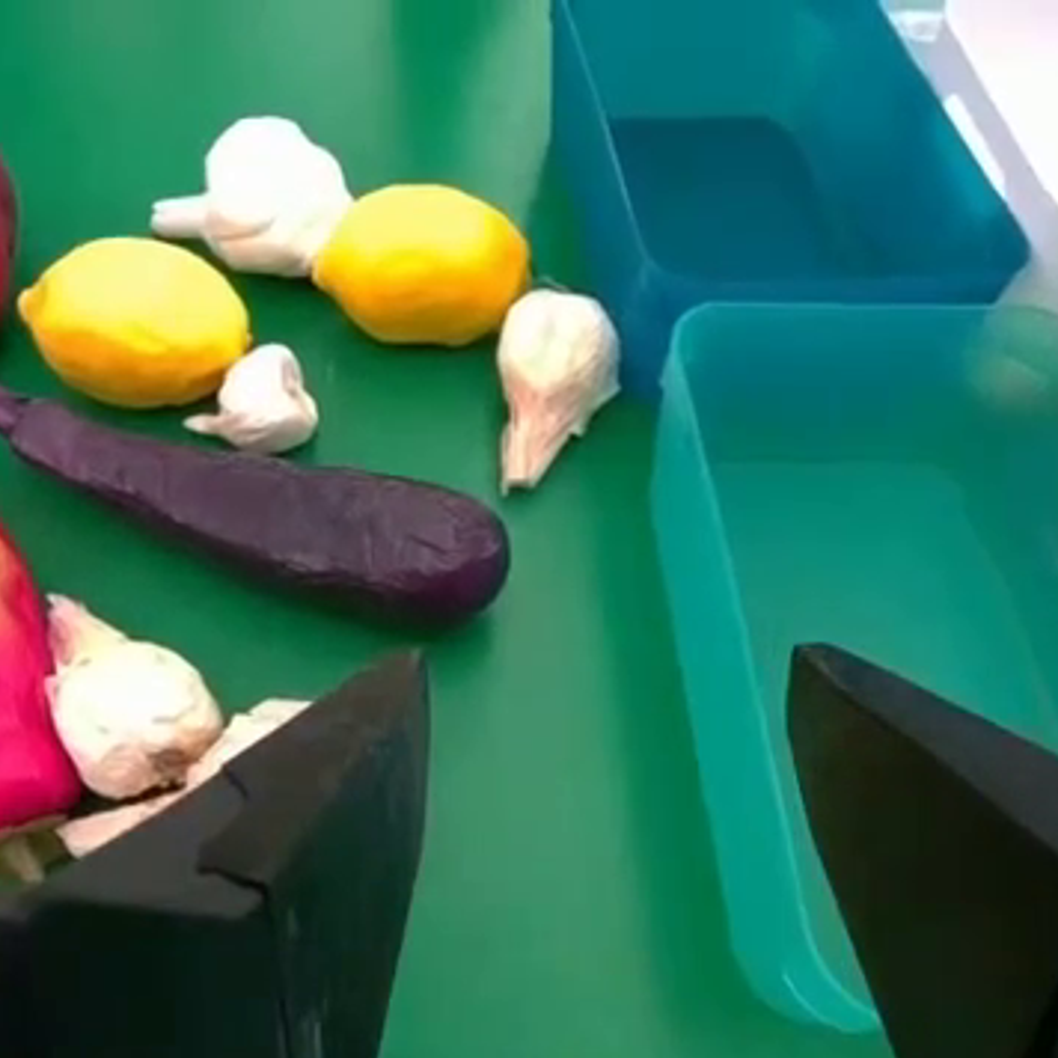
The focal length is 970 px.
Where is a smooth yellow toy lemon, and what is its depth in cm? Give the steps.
Position in the image: (135, 313)
Edges: (72, 251), (204, 396)
Size in the image = √((204 - 72)² + (396 - 251)²) = 196 px
Physical size ≈ 5.8 cm
Depth = focal length × physical size / size in the image = 970 × 5.8 / 196 = 28.7 cm
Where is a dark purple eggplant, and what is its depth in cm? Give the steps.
Position in the image: (384, 545)
Edges: (34, 465), (506, 573)
Size in the image = √((506 - 34)² + (573 - 465)²) = 484 px
Physical size ≈ 14.1 cm
Depth = focal length × physical size / size in the image = 970 × 14.1 / 484 = 28.3 cm
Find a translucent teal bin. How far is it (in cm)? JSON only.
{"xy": [913, 506], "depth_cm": 31.9}
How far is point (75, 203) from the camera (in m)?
0.37
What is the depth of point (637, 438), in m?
0.33
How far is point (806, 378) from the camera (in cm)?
29.6
